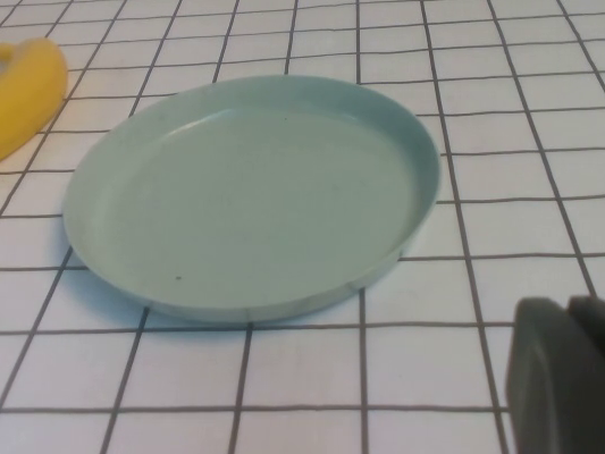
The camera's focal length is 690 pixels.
Estimate the true distance between the blue-green plate at x=251, y=179 and the spot at x=283, y=392. (Unit: inches) A rough figure will do. Answer in JSON. Answer: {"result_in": 5}
How far away does the spot at x=456, y=128 sit from the point where this was shot, in inches? A rough figure will do. Answer in JSON. Answer: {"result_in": 16}
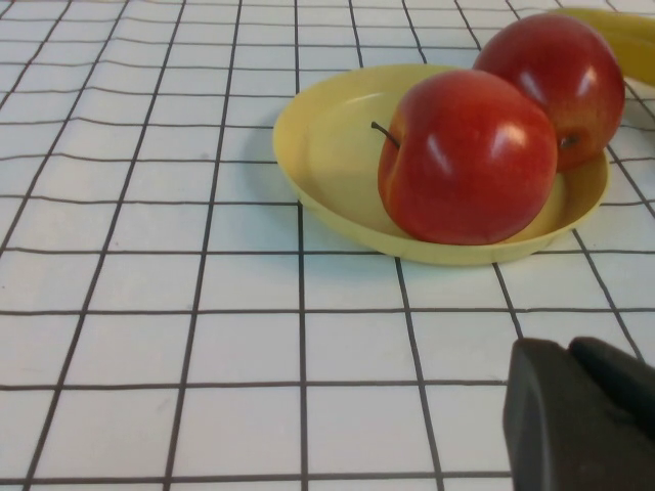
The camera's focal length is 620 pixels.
Estimate the true distance between the yellow plate at x=328, y=142 and the spot at x=134, y=281. (Unit: inches) A rough figure will do. Answer in JSON. Answer: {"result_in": 6}
How far away does the yellow plate at x=328, y=142 sit from the point where this was shot, in inches? A rough figure will do. Answer in JSON. Answer: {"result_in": 15}
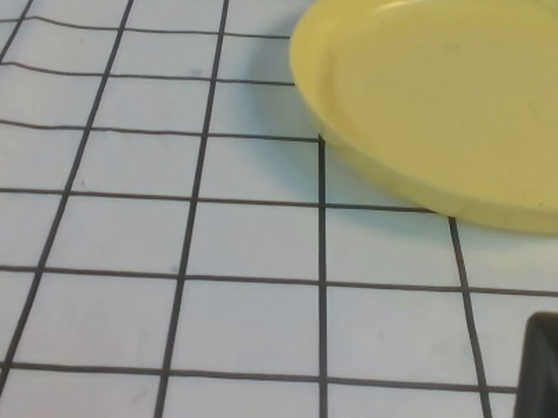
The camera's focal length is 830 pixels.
Estimate the true distance between the spot at x=285, y=152 and the spot at x=24, y=265. (Unit: inches) A rough figure will do. Answer in JSON. Answer: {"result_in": 4}
How far away does the yellow plate at x=387, y=151 sit from the point where this was shot, in inches? A rough figure will do. Answer in JSON. Answer: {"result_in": 13}
